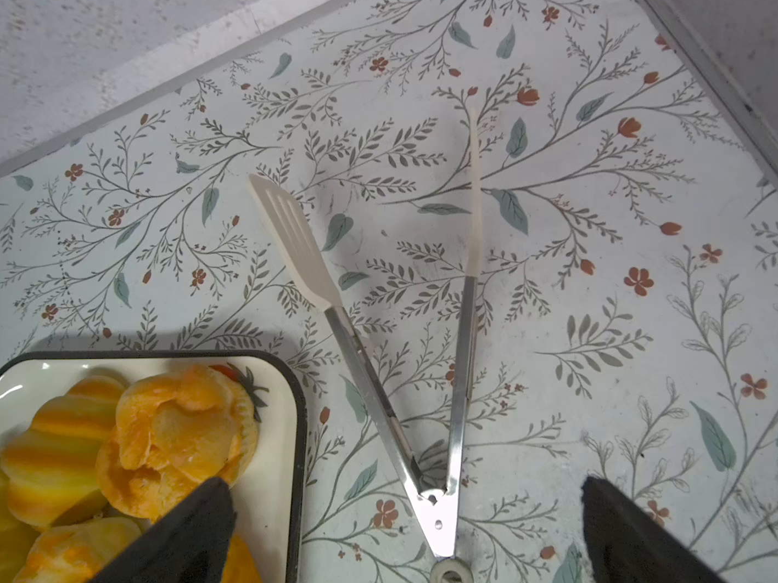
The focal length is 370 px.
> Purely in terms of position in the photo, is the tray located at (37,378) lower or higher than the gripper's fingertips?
higher
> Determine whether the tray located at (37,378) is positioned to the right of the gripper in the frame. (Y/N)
N
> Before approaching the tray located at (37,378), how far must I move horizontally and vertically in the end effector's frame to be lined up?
left: 28.2 centimeters and down: 9.5 centimeters
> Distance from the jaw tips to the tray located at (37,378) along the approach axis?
16.4 centimeters
